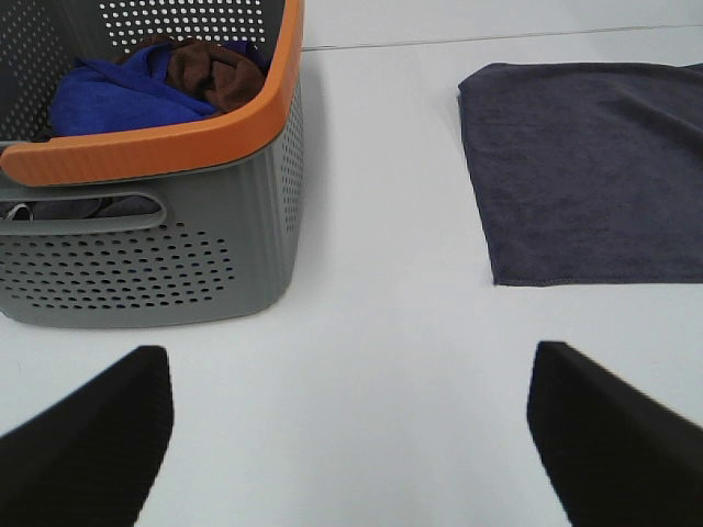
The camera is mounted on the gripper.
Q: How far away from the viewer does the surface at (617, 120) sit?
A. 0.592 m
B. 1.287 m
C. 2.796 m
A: A
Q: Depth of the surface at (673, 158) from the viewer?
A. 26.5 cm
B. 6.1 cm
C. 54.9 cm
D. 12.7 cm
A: C
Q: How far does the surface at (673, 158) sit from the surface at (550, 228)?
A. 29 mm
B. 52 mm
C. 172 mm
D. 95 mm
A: C
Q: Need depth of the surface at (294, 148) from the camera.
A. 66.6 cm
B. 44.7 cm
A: B
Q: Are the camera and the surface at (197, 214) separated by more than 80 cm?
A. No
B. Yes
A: A
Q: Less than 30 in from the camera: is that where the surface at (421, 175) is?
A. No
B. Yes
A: B
